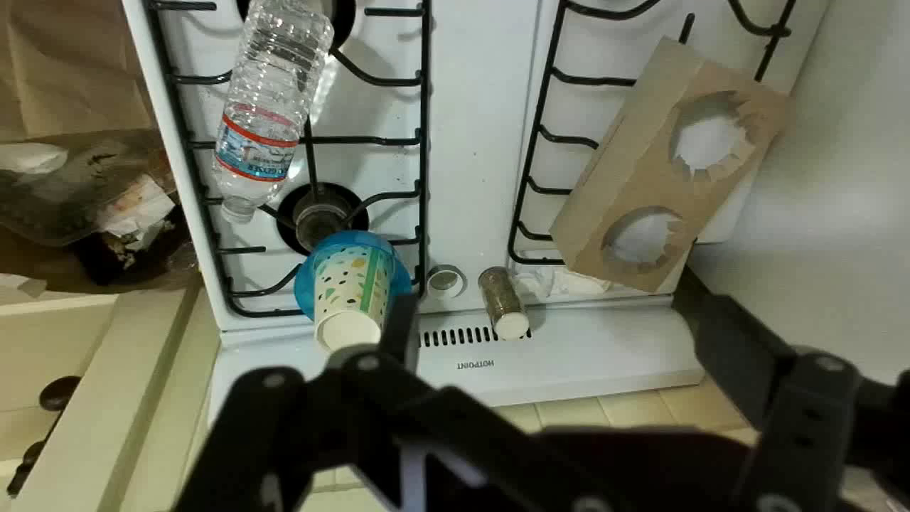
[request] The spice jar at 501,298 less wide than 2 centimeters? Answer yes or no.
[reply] no
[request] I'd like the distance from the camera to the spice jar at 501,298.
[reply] 23.5 inches
